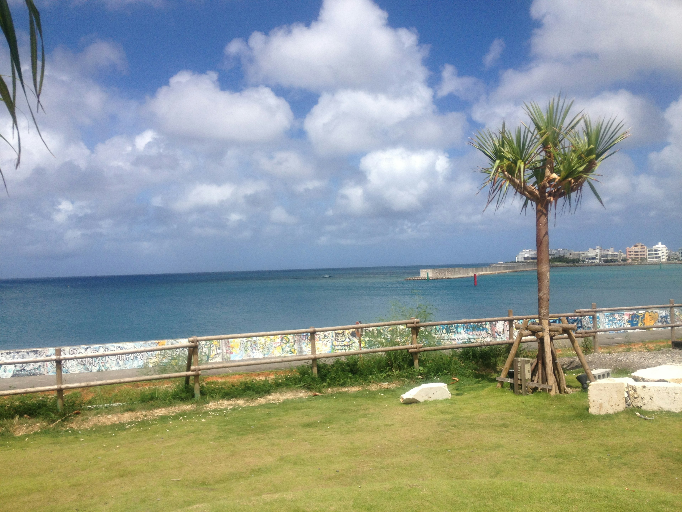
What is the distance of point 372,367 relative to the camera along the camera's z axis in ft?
33.1

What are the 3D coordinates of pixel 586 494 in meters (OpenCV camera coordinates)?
(2.05, 1.99, 4.25)

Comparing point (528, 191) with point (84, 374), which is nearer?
point (528, 191)

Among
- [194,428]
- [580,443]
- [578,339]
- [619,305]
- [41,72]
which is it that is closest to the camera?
[41,72]

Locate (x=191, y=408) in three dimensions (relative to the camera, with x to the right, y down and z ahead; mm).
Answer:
(-2488, 2541, 8453)

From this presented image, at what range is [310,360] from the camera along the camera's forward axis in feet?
33.8

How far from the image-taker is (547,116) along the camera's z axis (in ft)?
26.8

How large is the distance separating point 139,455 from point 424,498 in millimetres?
3707

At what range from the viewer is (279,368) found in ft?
48.7

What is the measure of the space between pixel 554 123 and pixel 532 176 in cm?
92

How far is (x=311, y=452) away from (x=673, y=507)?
365 cm

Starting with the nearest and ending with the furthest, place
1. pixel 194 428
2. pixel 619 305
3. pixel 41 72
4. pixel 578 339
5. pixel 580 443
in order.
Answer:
pixel 41 72
pixel 580 443
pixel 194 428
pixel 578 339
pixel 619 305

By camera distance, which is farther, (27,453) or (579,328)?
(579,328)

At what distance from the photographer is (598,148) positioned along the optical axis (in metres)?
8.00

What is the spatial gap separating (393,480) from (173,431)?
12.2 feet

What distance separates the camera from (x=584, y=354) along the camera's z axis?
39.0 ft

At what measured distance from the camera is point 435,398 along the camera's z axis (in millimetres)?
8156

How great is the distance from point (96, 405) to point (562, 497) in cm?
723

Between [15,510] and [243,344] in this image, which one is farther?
[243,344]

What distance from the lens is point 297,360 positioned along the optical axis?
9555 mm

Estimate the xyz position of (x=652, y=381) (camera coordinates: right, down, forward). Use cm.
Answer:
(426, 172, 694)

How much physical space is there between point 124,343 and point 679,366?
17.5 meters

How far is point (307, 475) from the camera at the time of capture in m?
5.23
